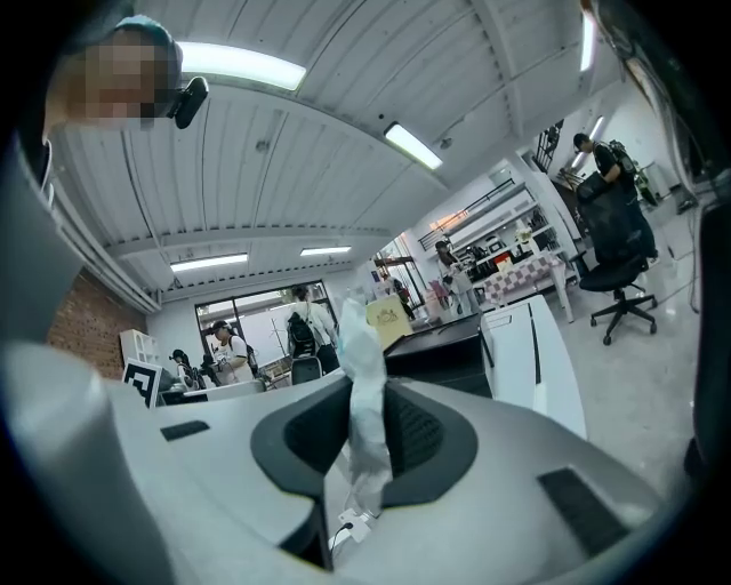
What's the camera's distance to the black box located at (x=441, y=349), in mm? Its depth is about 322 millimetres.
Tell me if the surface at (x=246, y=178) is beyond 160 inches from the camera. nope
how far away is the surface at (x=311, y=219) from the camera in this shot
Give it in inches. Roughly 117.2 inches.
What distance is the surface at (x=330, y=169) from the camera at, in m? It's 2.079 metres away.
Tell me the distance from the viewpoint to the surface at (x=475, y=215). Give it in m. It's 2.940 metres away.
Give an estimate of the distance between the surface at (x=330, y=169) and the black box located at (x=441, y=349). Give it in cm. My estimate is 256.3 centimetres.
